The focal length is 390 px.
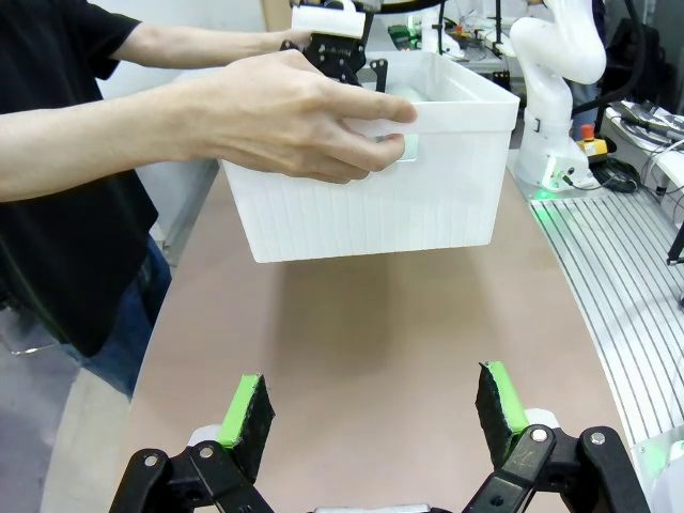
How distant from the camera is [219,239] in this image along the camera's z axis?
0.655 metres

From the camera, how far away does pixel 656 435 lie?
16.62 inches

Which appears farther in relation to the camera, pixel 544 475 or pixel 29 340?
pixel 29 340

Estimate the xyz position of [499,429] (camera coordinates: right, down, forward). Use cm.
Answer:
(4.7, 5.1, 10.5)

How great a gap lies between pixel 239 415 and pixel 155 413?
1.339ft

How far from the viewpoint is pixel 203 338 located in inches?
19.93

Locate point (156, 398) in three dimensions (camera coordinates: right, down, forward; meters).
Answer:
(-0.245, 0.176, 0.445)

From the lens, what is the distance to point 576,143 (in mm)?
853

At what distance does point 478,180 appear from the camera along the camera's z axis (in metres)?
0.314

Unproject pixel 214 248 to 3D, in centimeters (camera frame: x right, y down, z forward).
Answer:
(-22.4, -2.6, 64.1)

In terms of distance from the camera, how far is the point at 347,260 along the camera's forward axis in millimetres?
578

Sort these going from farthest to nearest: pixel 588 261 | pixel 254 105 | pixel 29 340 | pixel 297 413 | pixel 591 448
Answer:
pixel 29 340
pixel 588 261
pixel 297 413
pixel 254 105
pixel 591 448

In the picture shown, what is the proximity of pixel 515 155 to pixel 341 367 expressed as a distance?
2.715 ft

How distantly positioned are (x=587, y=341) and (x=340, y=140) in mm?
406

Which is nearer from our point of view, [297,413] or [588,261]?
[297,413]

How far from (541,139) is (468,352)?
0.631 metres

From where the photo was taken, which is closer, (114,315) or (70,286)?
(70,286)

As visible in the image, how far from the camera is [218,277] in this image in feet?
1.935

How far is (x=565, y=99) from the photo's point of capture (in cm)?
71.9

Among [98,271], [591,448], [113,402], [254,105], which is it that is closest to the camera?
[591,448]

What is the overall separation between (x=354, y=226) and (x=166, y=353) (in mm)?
341

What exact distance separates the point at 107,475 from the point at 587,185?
194.8 centimetres

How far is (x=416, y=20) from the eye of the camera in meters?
2.311
